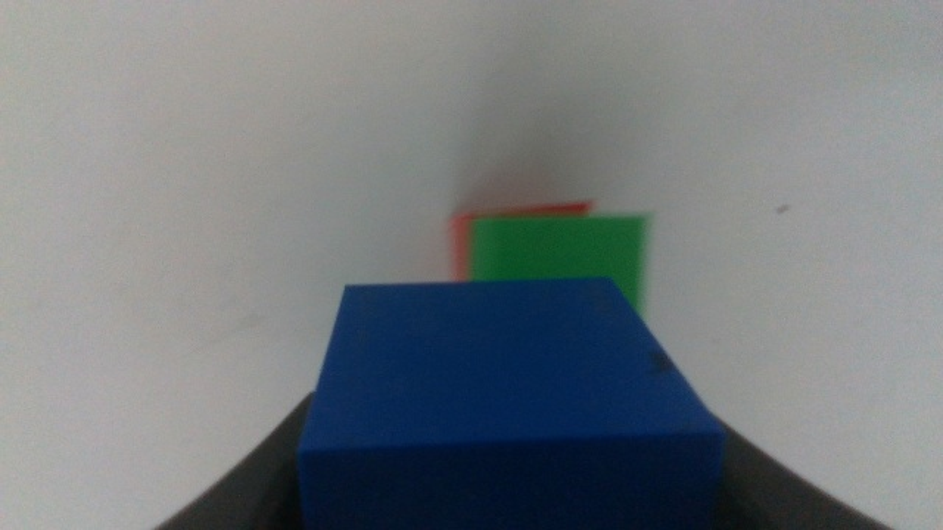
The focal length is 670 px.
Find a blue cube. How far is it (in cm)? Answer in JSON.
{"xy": [507, 398], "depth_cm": 10.4}
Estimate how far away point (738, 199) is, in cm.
29.6
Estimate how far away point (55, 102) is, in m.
0.266
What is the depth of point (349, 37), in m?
0.273
